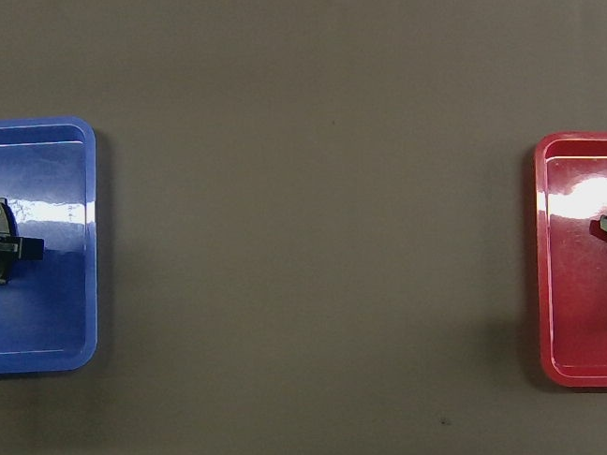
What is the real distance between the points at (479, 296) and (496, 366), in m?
0.095
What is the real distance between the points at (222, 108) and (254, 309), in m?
0.282
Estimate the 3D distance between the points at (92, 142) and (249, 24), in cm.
27.0
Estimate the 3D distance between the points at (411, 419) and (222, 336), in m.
0.271
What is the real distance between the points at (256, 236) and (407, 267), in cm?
20.7
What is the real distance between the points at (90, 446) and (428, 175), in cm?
57.3
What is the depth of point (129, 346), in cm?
84.8
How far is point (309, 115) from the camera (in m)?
0.883
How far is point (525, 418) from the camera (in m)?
0.839
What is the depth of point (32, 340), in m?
0.844
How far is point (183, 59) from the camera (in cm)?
89.1
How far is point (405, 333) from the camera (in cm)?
84.8
